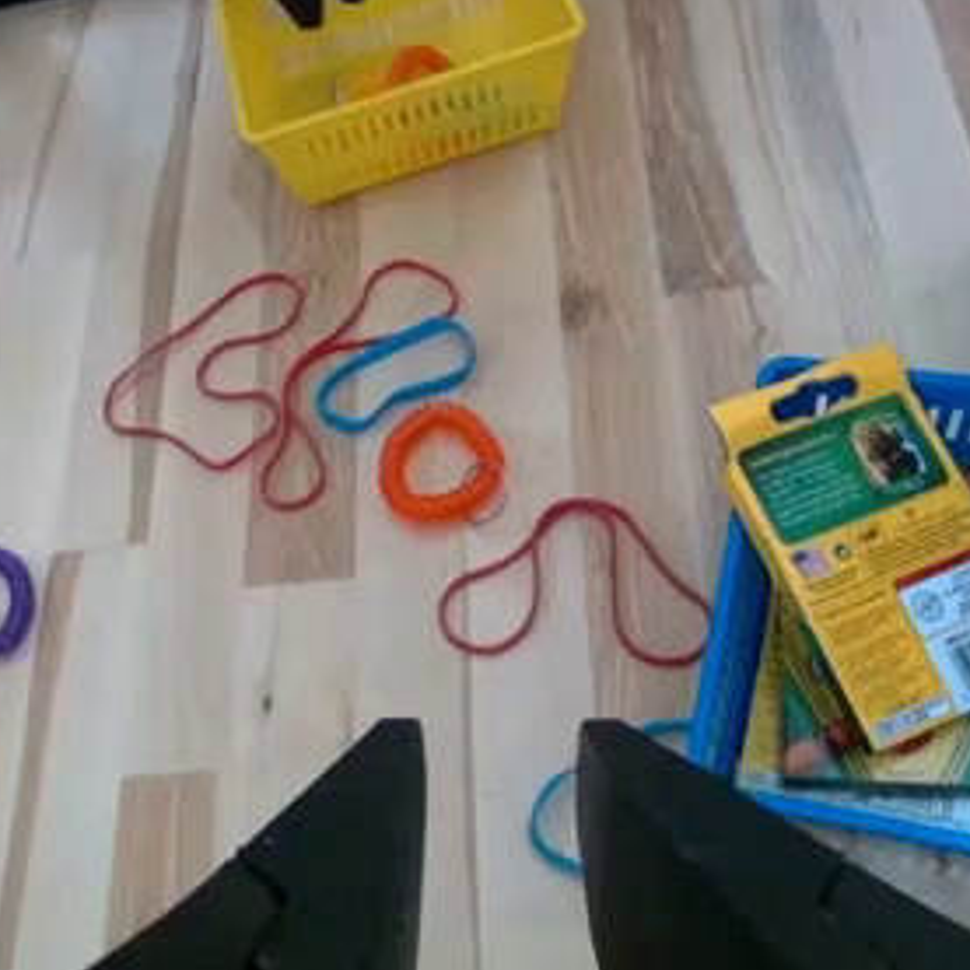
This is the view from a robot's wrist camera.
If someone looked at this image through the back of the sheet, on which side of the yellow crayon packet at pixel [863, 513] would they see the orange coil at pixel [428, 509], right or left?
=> Right.
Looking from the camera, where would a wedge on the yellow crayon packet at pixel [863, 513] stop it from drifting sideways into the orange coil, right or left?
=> Left.
